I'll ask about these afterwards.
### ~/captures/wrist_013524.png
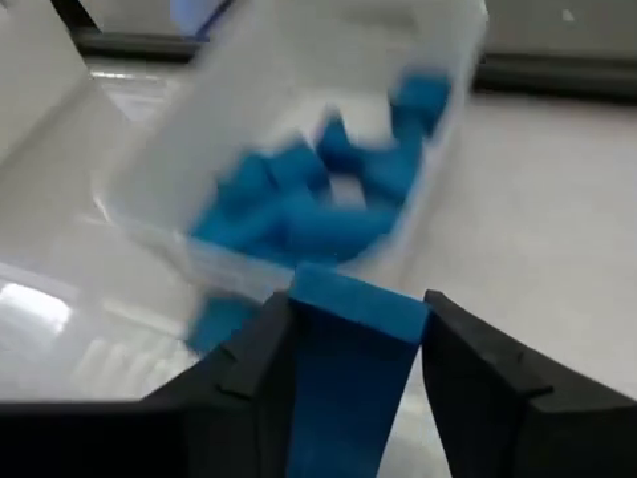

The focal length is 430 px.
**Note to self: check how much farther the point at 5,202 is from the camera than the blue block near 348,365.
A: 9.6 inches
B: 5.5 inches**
A

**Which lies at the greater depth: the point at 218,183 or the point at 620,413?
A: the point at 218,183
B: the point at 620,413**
A

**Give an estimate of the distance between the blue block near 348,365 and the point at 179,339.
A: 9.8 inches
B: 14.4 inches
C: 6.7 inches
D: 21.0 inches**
C

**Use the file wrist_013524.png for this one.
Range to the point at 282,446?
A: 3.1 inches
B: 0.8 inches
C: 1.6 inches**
A

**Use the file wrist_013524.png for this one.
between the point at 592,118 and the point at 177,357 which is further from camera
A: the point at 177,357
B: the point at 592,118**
B

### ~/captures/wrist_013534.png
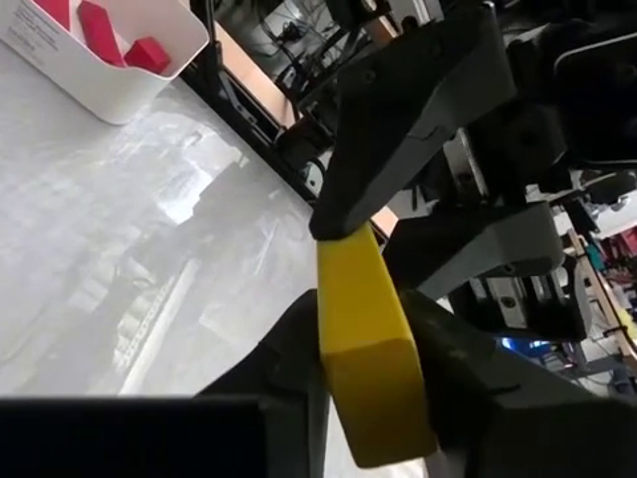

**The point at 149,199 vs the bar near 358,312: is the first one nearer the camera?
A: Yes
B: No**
B

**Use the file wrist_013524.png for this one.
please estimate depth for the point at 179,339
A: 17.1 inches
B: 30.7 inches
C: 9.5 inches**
C

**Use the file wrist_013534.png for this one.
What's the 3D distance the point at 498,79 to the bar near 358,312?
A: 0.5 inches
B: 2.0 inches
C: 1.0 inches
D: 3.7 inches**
D

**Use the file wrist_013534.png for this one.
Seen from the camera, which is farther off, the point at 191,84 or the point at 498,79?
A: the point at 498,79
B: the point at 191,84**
B

